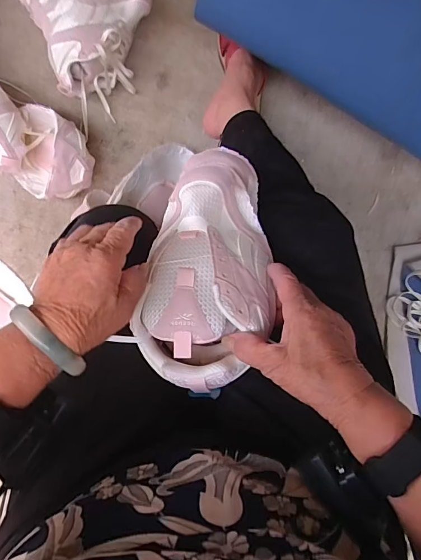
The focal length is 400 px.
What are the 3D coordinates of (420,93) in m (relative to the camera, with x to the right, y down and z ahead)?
(0.315, -0.281, 0.596)

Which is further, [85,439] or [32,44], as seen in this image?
[32,44]

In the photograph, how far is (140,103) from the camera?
2.546 ft

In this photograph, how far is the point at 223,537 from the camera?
246mm

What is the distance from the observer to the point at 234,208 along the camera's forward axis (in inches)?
15.84

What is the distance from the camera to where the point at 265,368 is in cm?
31.2

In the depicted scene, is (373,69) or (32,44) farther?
(32,44)

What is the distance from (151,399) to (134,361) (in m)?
0.038

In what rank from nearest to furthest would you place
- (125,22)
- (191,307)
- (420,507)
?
(420,507), (191,307), (125,22)

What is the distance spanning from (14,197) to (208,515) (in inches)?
28.13

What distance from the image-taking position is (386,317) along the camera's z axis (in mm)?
757

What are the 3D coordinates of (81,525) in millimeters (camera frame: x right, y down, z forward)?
(-91, 172, 279)

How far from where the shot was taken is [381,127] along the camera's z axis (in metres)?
0.644

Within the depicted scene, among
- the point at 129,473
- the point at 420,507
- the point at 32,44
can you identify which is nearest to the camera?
the point at 420,507

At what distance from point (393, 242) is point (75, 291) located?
0.659 metres

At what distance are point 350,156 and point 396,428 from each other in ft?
2.069

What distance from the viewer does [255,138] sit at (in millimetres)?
581

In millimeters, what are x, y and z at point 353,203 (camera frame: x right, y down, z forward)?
(276, -149, 769)

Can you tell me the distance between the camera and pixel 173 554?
0.223 meters

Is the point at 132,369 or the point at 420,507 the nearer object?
the point at 420,507

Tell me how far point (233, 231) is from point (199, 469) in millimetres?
214

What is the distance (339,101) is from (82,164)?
44.6 cm

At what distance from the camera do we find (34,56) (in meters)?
0.802
